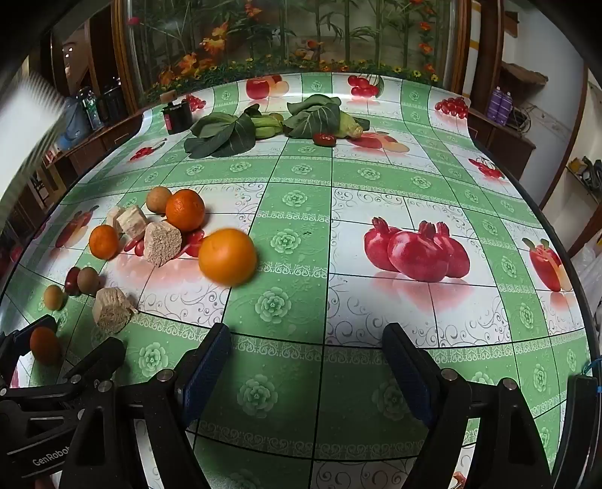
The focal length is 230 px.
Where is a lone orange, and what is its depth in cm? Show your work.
Pixel: (228, 257)
Edge pixels: (219, 284), (237, 229)
Apparent size = √((237 − 219)² + (284 − 229)²) = 58 px
Real size ≈ 3.2 cm
Depth = focal length × real size / apparent size = 230 × 3.2 / 58 = 12.7 cm
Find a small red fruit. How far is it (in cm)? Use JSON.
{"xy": [324, 139], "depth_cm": 24.9}
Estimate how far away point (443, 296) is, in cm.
13.1
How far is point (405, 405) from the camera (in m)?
0.094
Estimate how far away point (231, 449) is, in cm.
8.2
